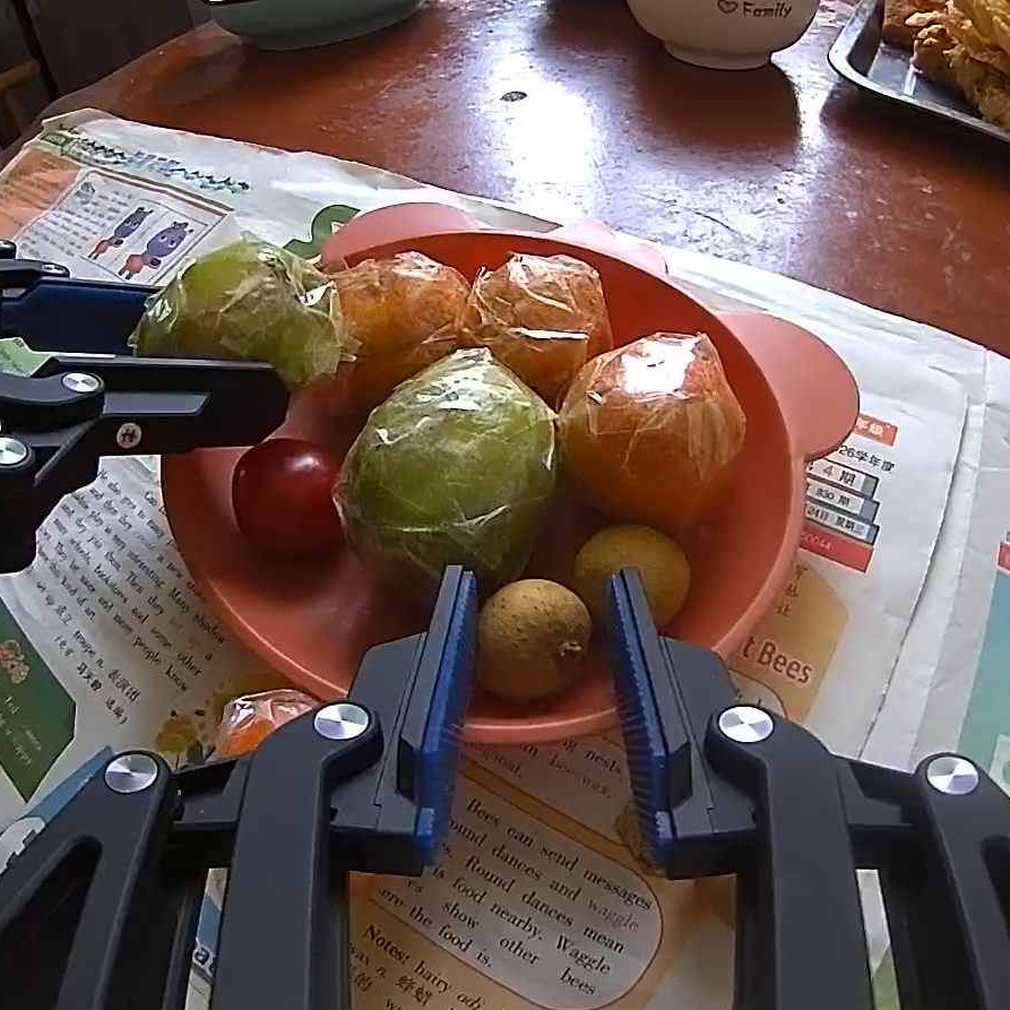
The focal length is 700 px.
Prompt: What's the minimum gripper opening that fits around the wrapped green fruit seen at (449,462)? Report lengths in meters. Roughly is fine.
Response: Approx. 0.04 meters.

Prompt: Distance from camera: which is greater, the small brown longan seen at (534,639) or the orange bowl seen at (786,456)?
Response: The orange bowl.

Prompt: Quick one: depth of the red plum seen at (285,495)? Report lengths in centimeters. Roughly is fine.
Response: Approx. 15 centimeters.

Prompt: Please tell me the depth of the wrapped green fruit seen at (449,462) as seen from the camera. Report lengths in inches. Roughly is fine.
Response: Approx. 5 inches.

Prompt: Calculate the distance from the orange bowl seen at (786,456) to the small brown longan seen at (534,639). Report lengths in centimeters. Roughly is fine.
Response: Approx. 7 centimeters.

